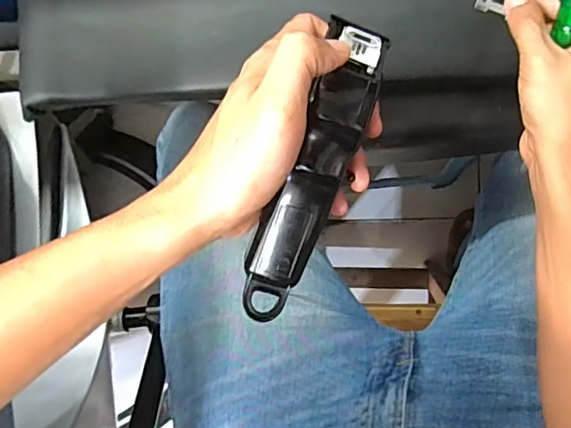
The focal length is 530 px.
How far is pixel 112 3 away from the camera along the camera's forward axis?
1.585ft

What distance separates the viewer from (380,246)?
111.8cm

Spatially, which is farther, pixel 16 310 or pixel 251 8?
pixel 251 8

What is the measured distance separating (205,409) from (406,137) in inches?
12.16

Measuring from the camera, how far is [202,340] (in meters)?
0.520

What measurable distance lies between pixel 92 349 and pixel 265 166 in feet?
1.275

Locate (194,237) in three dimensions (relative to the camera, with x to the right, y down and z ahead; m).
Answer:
(-0.041, 0.011, 0.277)

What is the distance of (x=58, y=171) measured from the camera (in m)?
0.683

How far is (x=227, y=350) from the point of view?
0.508 metres

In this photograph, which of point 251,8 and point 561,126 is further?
point 251,8

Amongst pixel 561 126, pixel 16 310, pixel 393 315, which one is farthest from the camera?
pixel 393 315

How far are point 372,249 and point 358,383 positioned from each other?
2.037 ft

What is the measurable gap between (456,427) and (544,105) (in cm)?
28.3

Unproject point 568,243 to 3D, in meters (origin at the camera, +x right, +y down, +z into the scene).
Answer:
(0.193, 0.020, 0.335)

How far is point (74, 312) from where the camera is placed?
0.285 m

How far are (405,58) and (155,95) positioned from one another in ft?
0.717

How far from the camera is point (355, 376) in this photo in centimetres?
49.0

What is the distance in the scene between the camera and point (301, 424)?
478mm

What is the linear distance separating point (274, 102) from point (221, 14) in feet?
0.818

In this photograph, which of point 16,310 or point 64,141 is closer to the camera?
point 16,310

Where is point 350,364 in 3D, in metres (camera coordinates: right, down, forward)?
(0.064, 0.137, 0.496)

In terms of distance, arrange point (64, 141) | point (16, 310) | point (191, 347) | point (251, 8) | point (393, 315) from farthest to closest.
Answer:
1. point (64, 141)
2. point (393, 315)
3. point (191, 347)
4. point (251, 8)
5. point (16, 310)

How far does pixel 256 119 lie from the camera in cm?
25.6
